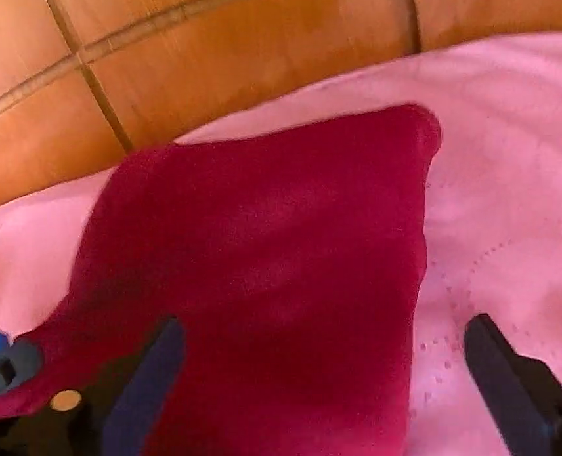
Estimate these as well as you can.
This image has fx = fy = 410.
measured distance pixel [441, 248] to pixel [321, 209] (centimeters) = 8.6
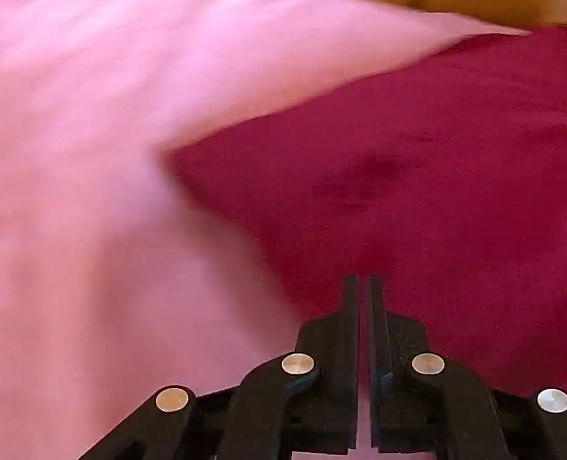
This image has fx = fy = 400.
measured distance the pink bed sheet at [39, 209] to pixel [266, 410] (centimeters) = 15.6
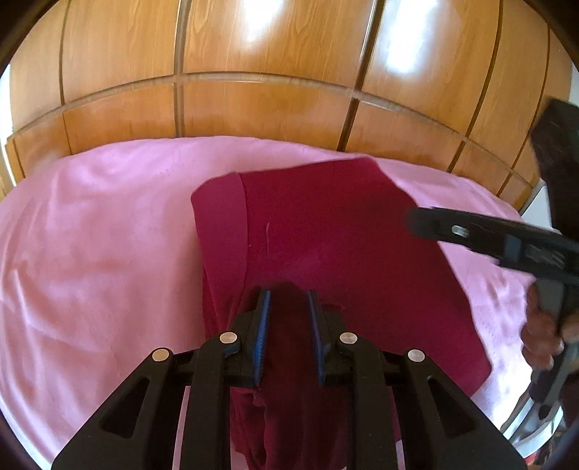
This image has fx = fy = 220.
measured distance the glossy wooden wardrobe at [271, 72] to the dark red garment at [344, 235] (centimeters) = 42.3
